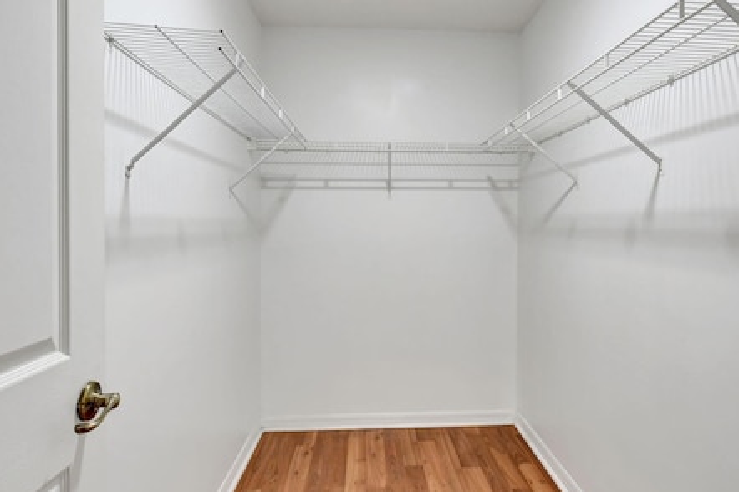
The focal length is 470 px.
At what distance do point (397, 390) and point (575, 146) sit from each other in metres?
1.76

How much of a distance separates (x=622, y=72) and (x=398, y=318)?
1.86m

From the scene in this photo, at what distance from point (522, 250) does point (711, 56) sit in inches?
66.0

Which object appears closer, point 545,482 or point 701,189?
point 701,189

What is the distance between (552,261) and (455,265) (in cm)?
67

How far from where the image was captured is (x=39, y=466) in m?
0.72

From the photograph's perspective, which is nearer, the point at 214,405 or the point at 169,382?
the point at 169,382

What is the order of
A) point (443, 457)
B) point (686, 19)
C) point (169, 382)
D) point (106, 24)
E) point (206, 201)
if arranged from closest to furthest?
point (686, 19) → point (106, 24) → point (169, 382) → point (206, 201) → point (443, 457)

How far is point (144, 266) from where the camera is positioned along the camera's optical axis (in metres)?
1.44

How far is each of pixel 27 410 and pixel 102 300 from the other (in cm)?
26

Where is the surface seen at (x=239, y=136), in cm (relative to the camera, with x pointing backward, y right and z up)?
(-245, -65, 56)

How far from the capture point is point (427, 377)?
2.87 m

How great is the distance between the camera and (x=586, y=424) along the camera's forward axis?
1.95 m

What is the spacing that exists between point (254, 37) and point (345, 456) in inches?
92.9

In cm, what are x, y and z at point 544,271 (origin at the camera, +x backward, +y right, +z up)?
(-244, 95, -14)

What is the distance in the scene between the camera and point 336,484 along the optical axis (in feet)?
7.37

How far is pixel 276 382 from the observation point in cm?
288

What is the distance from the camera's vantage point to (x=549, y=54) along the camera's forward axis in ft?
7.78

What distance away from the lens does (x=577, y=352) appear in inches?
80.8

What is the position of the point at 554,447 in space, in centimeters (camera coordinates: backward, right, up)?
(-229, 95, -102)

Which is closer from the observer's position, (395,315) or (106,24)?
(106,24)

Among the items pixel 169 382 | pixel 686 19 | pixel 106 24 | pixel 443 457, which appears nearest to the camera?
pixel 686 19

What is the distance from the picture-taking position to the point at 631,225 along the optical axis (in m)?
1.61
